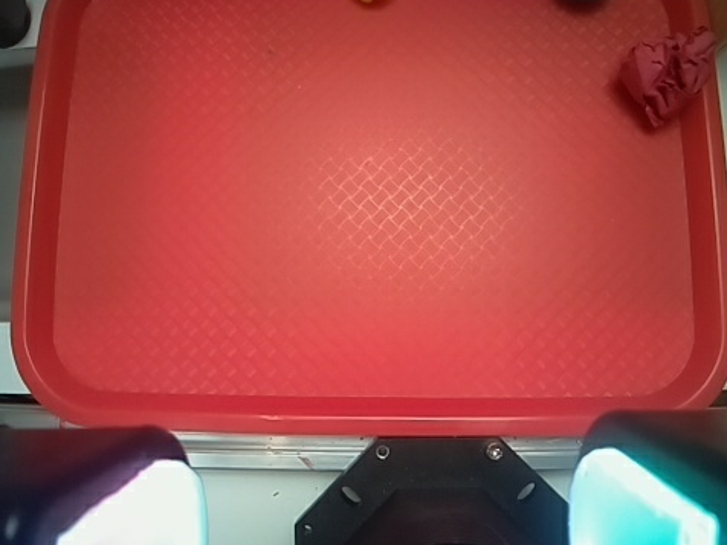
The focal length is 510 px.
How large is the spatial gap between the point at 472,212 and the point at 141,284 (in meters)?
0.20

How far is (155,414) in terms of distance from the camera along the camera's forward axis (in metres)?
0.28

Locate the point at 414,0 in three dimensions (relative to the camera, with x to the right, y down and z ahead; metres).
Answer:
(0.032, -0.171, 0.313)

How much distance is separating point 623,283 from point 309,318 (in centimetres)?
18.4

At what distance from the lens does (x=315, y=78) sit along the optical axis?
1.017ft

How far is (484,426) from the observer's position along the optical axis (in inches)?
10.62

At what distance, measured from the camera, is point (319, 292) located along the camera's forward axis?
0.967ft

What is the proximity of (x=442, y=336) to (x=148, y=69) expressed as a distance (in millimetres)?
248

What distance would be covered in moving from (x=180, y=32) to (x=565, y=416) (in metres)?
0.33

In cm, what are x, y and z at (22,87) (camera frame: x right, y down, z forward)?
(-22.5, -12.2, 31.9)

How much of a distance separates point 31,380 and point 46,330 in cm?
3.1

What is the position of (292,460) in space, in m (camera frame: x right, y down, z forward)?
(-0.041, 0.108, 0.287)

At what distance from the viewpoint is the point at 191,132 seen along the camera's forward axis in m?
0.31

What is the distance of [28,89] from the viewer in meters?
0.32

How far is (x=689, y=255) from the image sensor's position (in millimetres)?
287

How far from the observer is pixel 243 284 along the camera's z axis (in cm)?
29.7

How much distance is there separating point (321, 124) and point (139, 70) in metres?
0.12

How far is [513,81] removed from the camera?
304 mm
